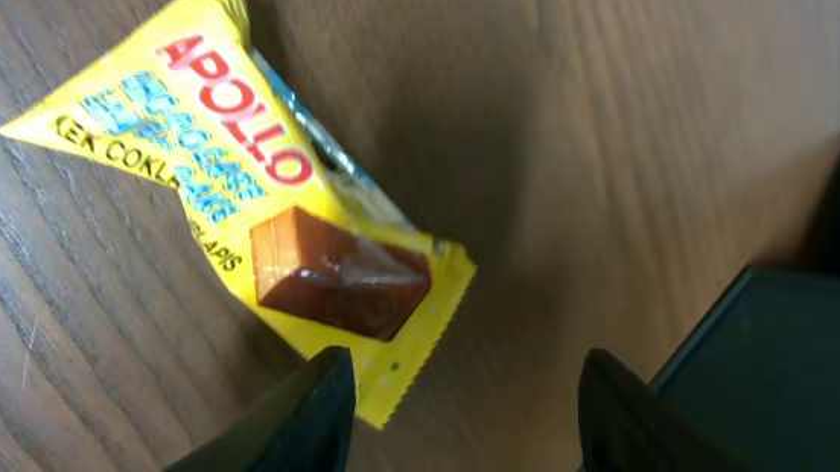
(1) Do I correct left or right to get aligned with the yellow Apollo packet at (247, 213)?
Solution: left
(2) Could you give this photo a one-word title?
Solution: Wrapper
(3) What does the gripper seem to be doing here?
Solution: Approaching a snack wrapper
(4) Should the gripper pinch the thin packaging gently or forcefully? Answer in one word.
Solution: Gently
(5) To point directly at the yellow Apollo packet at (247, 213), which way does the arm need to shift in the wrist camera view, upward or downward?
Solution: up
